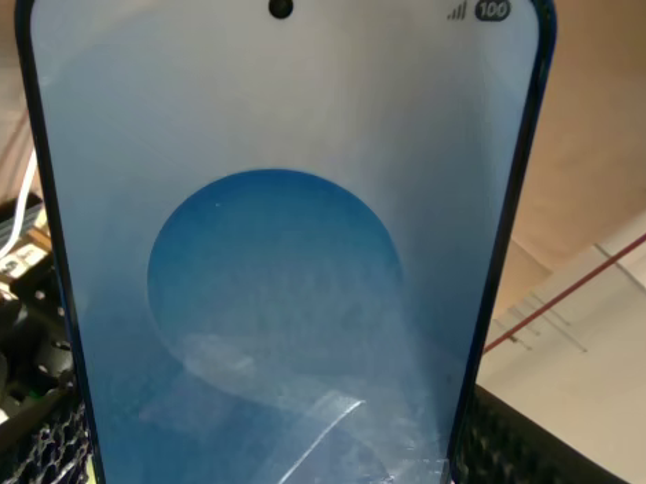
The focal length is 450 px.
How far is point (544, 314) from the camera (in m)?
3.381
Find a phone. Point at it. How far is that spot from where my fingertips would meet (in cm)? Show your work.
Where the fingertips would meet: pixel (269, 406), depth ≈ 9.5 cm
Phone: pixel (285, 138), depth ≈ 6.8 cm
Ahead = object depth − fingertip depth = 6.8 − 9.5 = -2.7 cm
Right of the fingertips ≈ 0.3 cm
Down from the fingertips ≈ -5.0 cm
Total distance = √(ahead² + right² + down²) = √((-2.7)² + 0.3² + (-5.0)²) = 5.7 cm
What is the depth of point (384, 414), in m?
0.086
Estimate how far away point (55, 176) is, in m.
0.070
